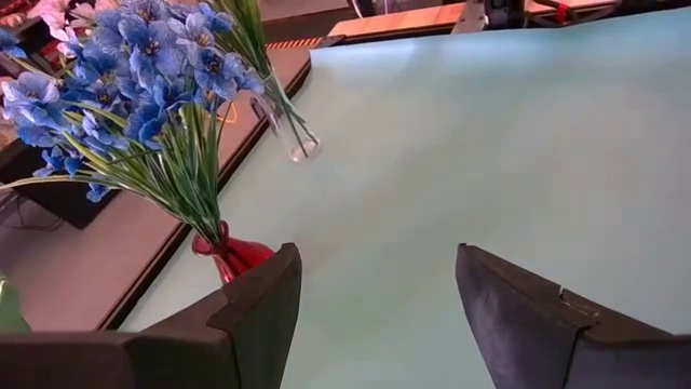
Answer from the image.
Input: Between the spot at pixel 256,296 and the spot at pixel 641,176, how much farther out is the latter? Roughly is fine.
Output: ~27 cm
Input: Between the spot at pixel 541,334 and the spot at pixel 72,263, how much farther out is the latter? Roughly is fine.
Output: ~206 cm
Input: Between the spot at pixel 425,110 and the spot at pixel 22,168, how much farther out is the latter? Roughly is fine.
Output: ~152 cm
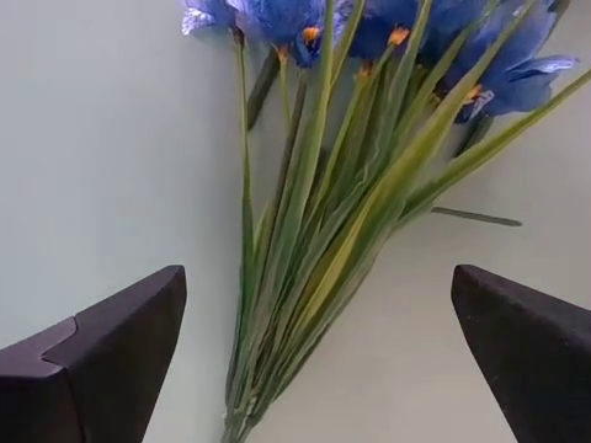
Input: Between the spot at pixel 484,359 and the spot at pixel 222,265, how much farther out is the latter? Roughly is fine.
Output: ~5 cm
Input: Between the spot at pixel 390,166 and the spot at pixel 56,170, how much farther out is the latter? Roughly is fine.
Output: ~3 cm
